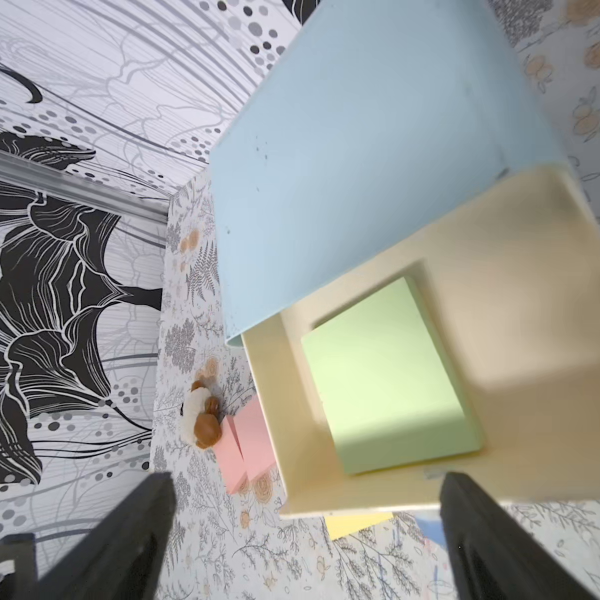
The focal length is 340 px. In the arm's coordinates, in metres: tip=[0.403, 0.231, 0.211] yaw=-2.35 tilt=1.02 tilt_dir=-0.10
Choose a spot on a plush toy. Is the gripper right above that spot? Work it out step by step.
Plush toy: pixel (199, 430)
Spot straight below the gripper: (439, 458)
Gap right in the picture ≈ -0.378 m
Gap up in the picture ≈ -0.020 m (measured in the arm's xy plane; from this camera angle, the point appears above the landing spot)
Picture right, in the arm's axes = (cos(yaw), sin(yaw)) = (cos(-2.35), sin(-2.35)) = (-0.703, -0.711)
Picture up, in the arm's axes = (-sin(yaw), cos(yaw)) = (0.711, -0.703)
Move = gap right * picture right + gap up * picture up = -0.378 * (-0.703, -0.711) + (-0.020) * (0.711, -0.703) = (0.252, 0.283) m
Target = tip + move = (0.403, 0.231) + (0.252, 0.283) = (0.655, 0.514) m
Distance to move = sqrt(0.252^2 + 0.283^2) = 0.379 m
Lined up (within 0.02 m)? 0.379 >= 0.02, so no
